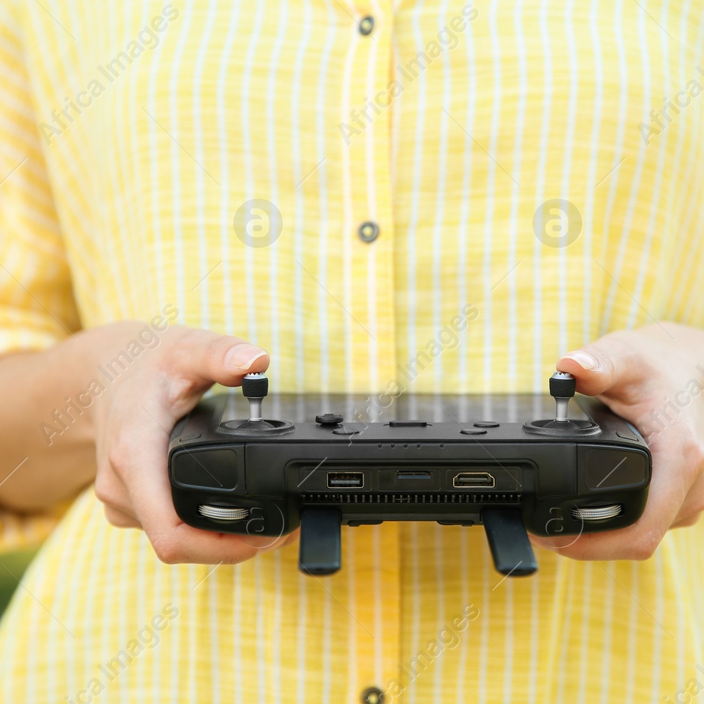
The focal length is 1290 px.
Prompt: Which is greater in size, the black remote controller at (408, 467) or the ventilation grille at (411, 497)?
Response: The black remote controller.

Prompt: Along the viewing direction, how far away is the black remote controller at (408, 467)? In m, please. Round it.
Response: 0.47 meters.

